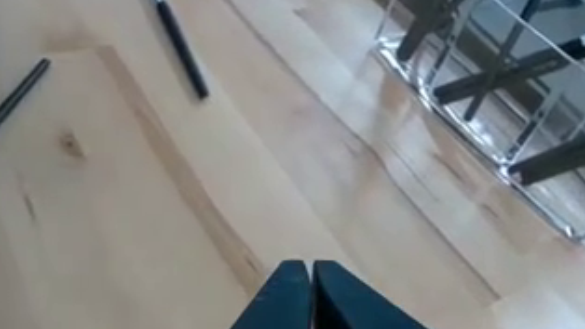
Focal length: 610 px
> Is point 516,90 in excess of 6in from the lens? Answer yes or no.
Yes
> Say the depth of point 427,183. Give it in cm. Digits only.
32.7
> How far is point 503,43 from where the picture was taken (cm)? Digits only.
32.6
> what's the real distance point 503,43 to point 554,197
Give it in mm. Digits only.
92
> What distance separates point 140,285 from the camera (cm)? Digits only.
23.6
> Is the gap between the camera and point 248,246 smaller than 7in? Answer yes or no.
No
